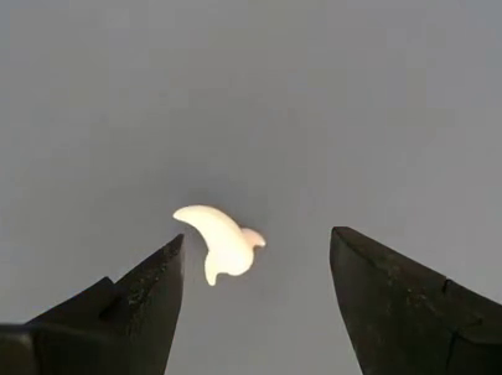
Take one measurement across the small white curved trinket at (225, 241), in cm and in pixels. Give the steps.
Real size: about 2.8 cm
Opposite edges: (207, 205), (242, 273)
Apparent size = sqrt((242 - 207)^2 + (273 - 205)^2) = 76 px
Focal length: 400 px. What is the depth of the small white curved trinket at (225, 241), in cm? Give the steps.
Distance from the camera = focal length * real size / apparent size = 400 * 2.8 / 76 = 14.7 cm
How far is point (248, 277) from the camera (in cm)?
15.9
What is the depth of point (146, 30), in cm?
14.0
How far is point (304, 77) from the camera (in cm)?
15.2
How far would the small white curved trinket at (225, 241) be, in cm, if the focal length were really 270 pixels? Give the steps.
Distance from the camera = focal length * real size / apparent size = 270 * 2.8 / 76 = 9.9 cm
